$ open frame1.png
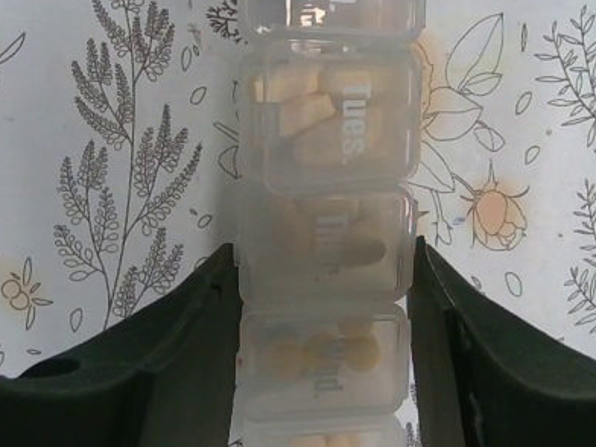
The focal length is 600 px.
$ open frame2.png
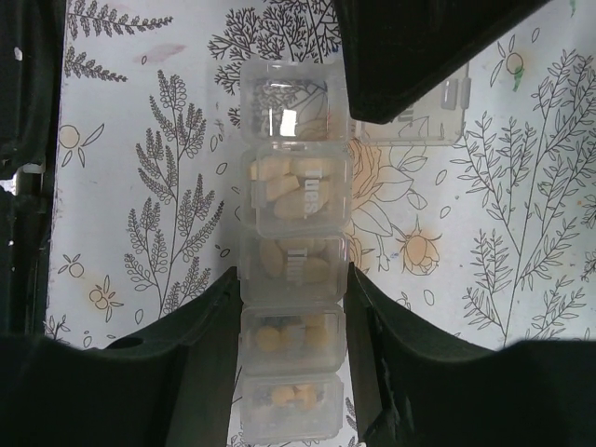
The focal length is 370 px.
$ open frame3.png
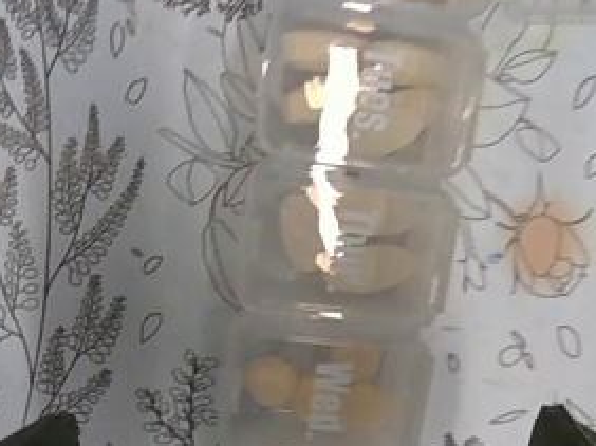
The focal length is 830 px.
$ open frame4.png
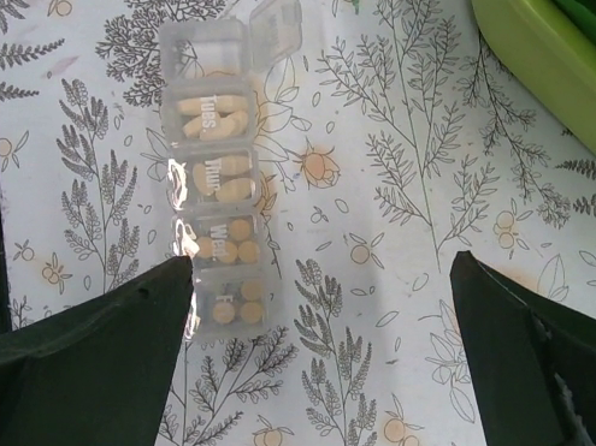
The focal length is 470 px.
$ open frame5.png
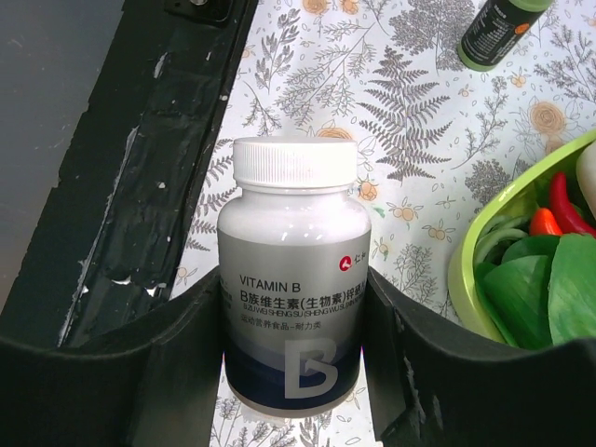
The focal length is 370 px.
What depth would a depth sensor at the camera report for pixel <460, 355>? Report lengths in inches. 2.4
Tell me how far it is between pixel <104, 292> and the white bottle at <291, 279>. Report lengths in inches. 10.8
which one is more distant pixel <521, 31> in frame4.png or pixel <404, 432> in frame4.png pixel <404, 432> in frame4.png
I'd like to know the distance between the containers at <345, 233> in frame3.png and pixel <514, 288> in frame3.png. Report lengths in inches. 1.6
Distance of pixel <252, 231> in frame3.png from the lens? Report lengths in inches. 6.8
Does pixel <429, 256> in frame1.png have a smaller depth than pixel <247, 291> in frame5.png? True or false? False.
